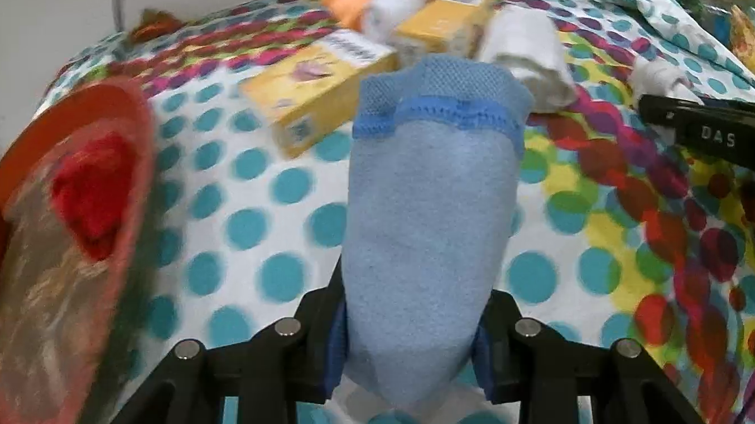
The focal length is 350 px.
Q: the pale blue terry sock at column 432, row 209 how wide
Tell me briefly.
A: 4.6 cm or so.
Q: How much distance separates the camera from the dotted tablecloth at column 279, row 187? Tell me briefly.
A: The camera is 17.2 cm from the dotted tablecloth at column 279, row 187.
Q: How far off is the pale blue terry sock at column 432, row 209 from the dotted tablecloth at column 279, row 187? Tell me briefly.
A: I'd say 11.5 cm.
